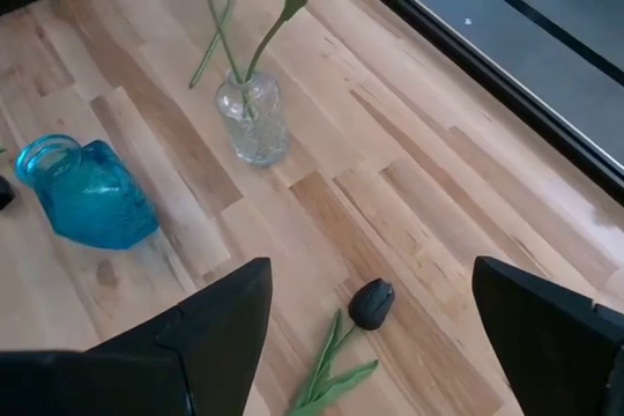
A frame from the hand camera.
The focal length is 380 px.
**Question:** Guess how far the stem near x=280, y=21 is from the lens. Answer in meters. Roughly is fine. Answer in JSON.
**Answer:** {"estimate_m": 0.28}

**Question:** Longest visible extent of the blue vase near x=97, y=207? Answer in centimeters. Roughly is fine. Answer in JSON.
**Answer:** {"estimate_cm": 12}

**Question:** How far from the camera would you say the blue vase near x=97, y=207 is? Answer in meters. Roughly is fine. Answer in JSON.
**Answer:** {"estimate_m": 0.31}

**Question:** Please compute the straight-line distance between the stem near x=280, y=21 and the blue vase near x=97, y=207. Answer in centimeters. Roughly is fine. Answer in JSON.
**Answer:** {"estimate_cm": 21}

